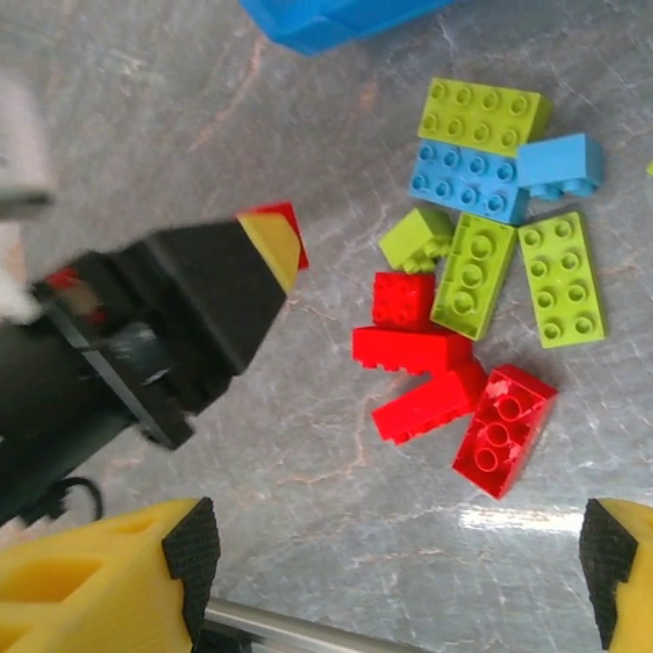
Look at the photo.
- Could the fingertips reach the green brick at (561, 279) only by traveling more than 4.2 in in a straight line? Format: JSON
- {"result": true}
- Horizontal direction for moving the blue brick at (459, 177) to the green brick at (561, 279)? (left/right)
Format: JSON
- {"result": "right"}
- To bring the green brick at (561, 279) over to the blue brick at (459, 177), does the robot need to move it down or up in the image? Format: JSON
- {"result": "up"}
- Is the gripper's fingertip position short of the blue brick at (459, 177) after moving 5.2 in forward? Format: JSON
- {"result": true}
